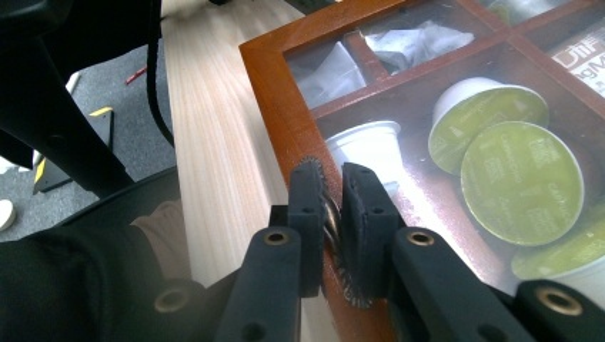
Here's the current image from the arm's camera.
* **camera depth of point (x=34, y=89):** 12.2 inches
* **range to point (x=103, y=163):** 16.0 inches
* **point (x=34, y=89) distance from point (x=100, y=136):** 46.1 inches
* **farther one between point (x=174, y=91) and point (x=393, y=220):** point (x=174, y=91)
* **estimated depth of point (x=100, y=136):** 51.8 inches
